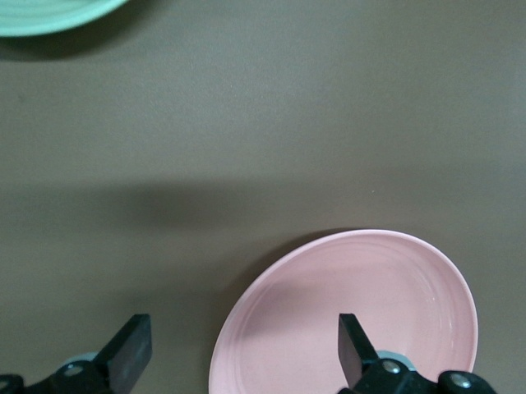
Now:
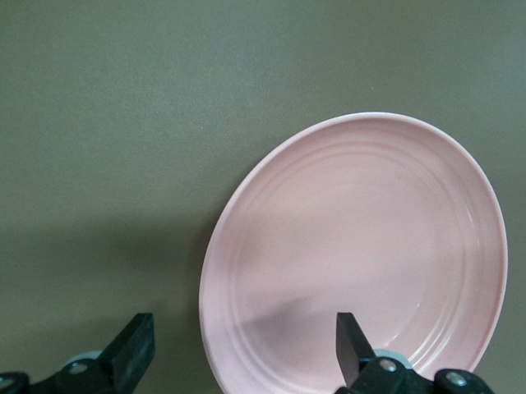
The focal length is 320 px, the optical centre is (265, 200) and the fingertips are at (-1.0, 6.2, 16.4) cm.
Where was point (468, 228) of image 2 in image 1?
[446, 311]
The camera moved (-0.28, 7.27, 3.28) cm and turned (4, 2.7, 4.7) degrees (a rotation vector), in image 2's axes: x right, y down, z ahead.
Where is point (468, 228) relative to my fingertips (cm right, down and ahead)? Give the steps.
In image 1: (446, 311)
Lens distortion: small
Corrected for the turn = (446, 311) rotated by (-4, -2.7, -4.7) degrees = (440, 319)
Disparity in y = 319 − 228 = 91 px
Pixels from centre = 319 − 200 = 119 px
Depth = (focal length × move down − pixels from centre × move ahead) / disparity = (320 × 7.27 − 119 × 3.28) / 91 = (2326.4 − 390.32) / 91 = 1936.08 / 91 = 21.3 cm
Right of the camera ≈ 13.7 cm
Down from the camera ≈ 1.9 cm
Offset = (right, down, depth) − fingertips = (13.7, 1.9, 21.3) − (-1.0, 6.2, 16.4) = (14.7, -4.3, 4.9) cm
Would the fingertips close on that exact spot? no
